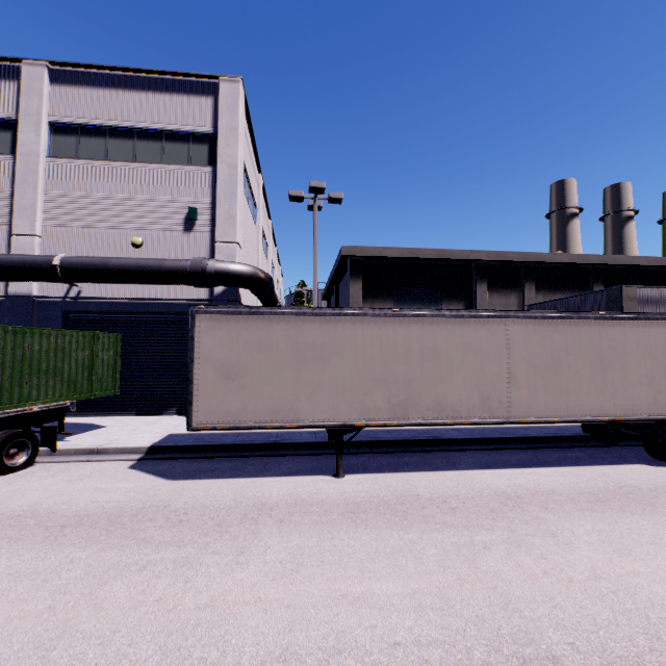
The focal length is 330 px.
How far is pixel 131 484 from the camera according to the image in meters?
7.50

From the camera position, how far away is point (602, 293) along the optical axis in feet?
65.2

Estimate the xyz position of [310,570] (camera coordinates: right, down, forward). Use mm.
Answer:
(-305, 3247, 4547)

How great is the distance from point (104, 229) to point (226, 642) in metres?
15.6

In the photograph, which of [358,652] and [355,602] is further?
[355,602]

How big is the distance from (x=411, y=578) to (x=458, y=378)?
480 cm

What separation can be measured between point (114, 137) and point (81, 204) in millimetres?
3287

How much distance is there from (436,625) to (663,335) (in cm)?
976

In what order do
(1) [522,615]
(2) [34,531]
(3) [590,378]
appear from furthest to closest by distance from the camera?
1. (3) [590,378]
2. (2) [34,531]
3. (1) [522,615]

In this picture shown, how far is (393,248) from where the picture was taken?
2508cm

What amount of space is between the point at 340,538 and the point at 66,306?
14.6 metres

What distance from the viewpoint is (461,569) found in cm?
458

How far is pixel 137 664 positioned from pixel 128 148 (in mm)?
17427

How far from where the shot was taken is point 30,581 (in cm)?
433

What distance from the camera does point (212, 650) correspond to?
3.32 metres

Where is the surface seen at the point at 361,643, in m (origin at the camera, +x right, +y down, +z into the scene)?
(0.29, 3.18, 3.41)

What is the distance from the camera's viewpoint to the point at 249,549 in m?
5.02

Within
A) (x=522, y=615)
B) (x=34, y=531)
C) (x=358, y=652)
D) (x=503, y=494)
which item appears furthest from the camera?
(x=503, y=494)

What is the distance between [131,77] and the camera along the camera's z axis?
1458 centimetres

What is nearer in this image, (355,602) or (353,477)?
(355,602)

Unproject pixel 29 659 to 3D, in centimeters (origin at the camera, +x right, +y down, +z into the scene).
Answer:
(-294, 316, 323)

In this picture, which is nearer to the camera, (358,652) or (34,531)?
(358,652)

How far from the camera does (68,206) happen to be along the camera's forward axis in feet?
45.9
